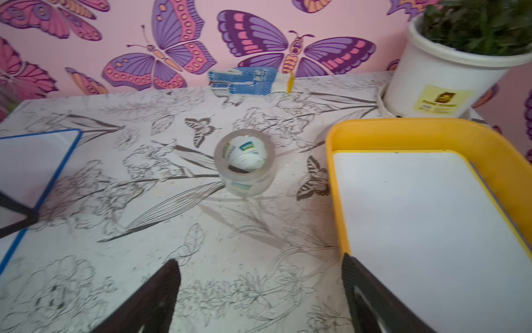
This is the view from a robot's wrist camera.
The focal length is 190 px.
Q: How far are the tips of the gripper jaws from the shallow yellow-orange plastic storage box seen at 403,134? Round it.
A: 33 centimeters
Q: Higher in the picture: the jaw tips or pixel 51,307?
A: the jaw tips
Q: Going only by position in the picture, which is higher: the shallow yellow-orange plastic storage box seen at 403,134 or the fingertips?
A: the shallow yellow-orange plastic storage box seen at 403,134
